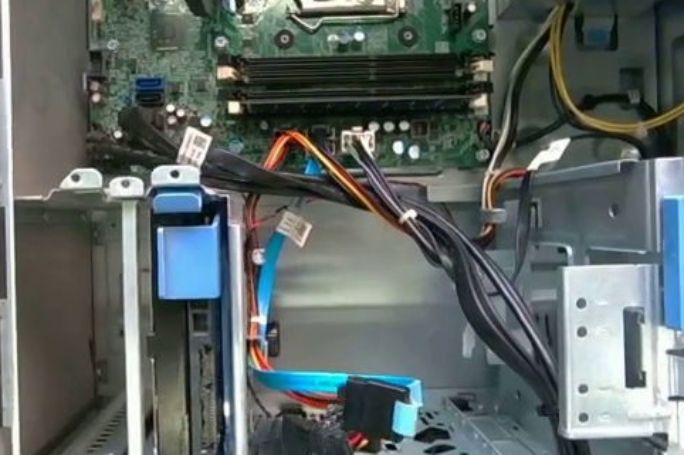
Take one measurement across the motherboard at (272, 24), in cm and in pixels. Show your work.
Actual size ~ 24.4 cm
Opposite edges: (90, 24), (488, 24)
Apparent size = 488 - 90 = 398 px
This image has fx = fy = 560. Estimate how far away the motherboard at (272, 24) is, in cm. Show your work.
Distance = focal length * actual size / apparent size = 560 * 24.4 / 398 = 34.3 cm
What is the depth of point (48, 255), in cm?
28.4
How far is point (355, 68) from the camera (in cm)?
33.5
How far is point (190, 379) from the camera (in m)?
0.207
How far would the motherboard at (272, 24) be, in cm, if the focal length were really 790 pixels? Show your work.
Distance = focal length * actual size / apparent size = 790 * 24.4 / 398 = 48.4 cm
